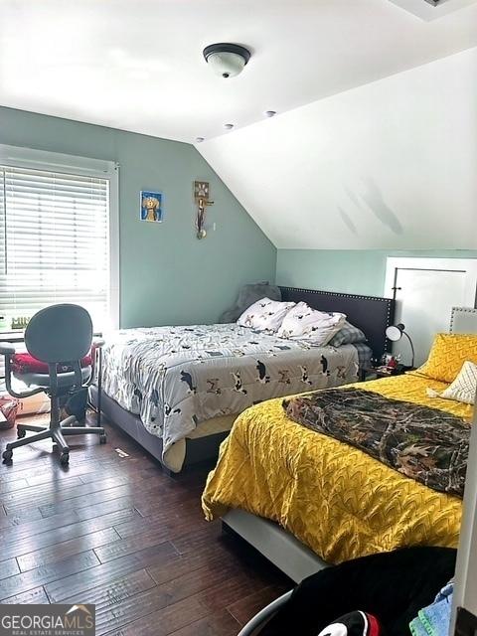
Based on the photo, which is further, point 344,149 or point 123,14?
point 344,149

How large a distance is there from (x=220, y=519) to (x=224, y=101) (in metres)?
2.66

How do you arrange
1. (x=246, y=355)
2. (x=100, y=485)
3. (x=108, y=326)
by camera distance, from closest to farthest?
(x=100, y=485), (x=246, y=355), (x=108, y=326)

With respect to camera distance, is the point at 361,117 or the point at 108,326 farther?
the point at 108,326

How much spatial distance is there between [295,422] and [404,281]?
2238 mm

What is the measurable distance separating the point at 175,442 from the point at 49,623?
46.0 inches

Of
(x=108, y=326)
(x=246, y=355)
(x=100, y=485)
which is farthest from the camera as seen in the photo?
(x=108, y=326)

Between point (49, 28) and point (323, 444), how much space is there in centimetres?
234

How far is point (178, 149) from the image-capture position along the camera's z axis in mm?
4289

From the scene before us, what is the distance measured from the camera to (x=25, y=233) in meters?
3.60

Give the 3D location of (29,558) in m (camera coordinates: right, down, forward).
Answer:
(-0.92, 1.06, 1.97)

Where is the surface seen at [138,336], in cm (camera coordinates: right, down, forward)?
(-81, 15, 365)

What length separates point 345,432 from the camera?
1758mm

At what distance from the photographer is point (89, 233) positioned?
154 inches

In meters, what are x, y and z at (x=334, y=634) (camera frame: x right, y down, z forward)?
(0.18, 0.60, 0.85)

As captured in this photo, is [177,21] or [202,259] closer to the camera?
[177,21]

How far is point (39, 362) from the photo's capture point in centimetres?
311

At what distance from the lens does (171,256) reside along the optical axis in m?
4.37

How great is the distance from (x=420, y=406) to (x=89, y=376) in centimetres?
223

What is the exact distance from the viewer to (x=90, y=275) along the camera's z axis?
396cm

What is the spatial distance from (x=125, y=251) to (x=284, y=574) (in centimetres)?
302

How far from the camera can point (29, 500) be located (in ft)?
8.00

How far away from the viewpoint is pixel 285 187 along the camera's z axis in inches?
163
